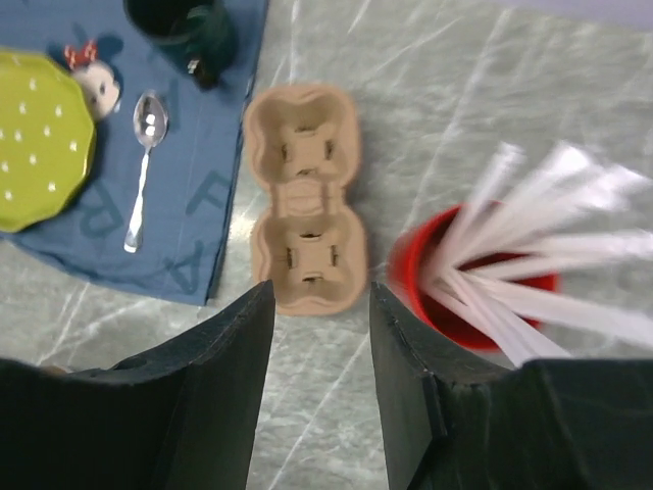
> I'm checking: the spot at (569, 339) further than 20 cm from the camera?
Yep
